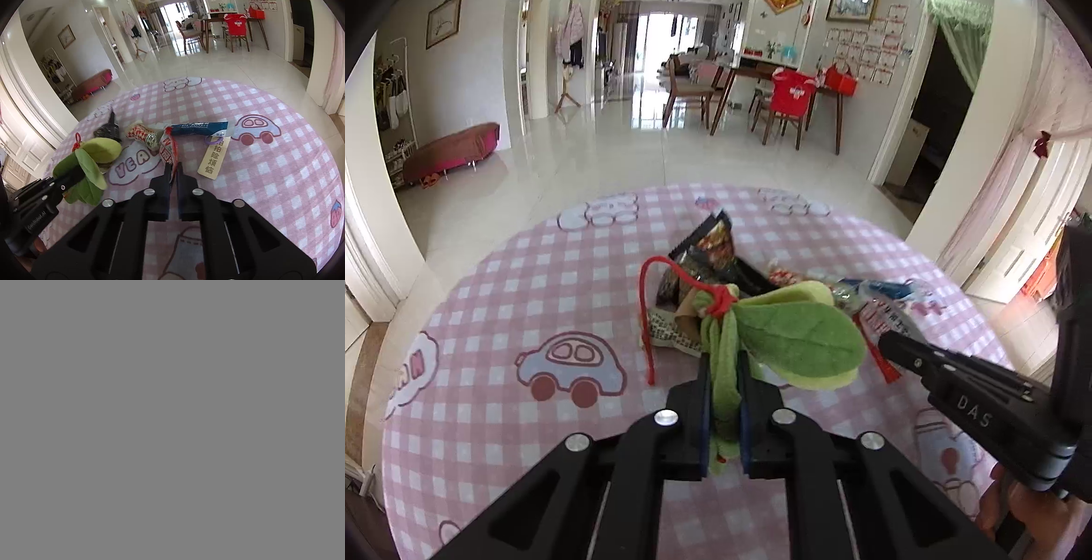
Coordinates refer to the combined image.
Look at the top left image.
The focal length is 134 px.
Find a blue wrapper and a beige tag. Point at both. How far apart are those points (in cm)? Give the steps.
Blue wrapper: pixel (198, 128), depth ≈ 13.2 cm
Beige tag: pixel (213, 160), depth ≈ 11.4 cm
Gap across the image ≈ 3.1 cm
Depth gap = 13.2 - 11.4 = 1.8 cm
Distance = √(gap across the image² + depth gap²) = √(3.1² + 1.8²) = 3.6 cm
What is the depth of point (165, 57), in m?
2.558
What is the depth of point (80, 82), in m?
2.465
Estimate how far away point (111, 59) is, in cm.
230.2
